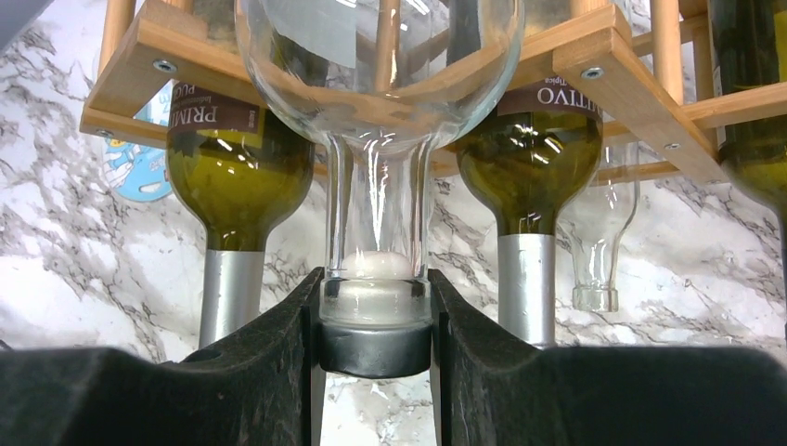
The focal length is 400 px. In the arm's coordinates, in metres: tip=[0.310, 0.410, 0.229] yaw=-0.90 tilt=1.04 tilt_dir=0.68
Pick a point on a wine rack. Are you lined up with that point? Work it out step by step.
Wine rack: at (160, 48)
Going straight down, the gripper lands at: (381, 276)
Offset right in the image ~ -0.074 m
Offset up in the image ~ 0.075 m
Image right, in the arm's axes = (cos(yaw), sin(yaw)) = (cos(-0.90), sin(-0.90)) = (0.622, -0.783)
Image up, in the arm's axes = (-sin(yaw), cos(yaw)) = (0.783, 0.622)
Move = offset right * image right + offset up * image up = -0.074 * (0.622, -0.783) + 0.075 * (0.783, 0.622) = (0.013, 0.105) m
Goal = tip + move = (0.310, 0.410) + (0.013, 0.105) = (0.323, 0.515) m
Length of the move = sqrt(0.013**2 + 0.105**2) = 0.106 m
Lined up (within 0.02 m)? 0.106 >= 0.02, so no
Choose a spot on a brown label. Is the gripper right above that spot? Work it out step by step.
Brown label: at (203, 111)
Going straight down, the gripper lands at: (381, 276)
Offset right in the image ~ -0.083 m
Offset up in the image ~ 0.077 m
Image right, in the arm's axes = (cos(yaw), sin(yaw)) = (cos(-0.90), sin(-0.90)) = (0.622, -0.783)
Image up, in the arm's axes = (-sin(yaw), cos(yaw)) = (0.783, 0.622)
Move = offset right * image right + offset up * image up = -0.083 * (0.622, -0.783) + 0.077 * (0.783, 0.622) = (0.009, 0.113) m
Goal = tip + move = (0.310, 0.410) + (0.009, 0.113) = (0.319, 0.523) m
Length of the move = sqrt(0.009**2 + 0.113**2) = 0.113 m
Lined up (within 0.02 m)? 0.113 >= 0.02, so no
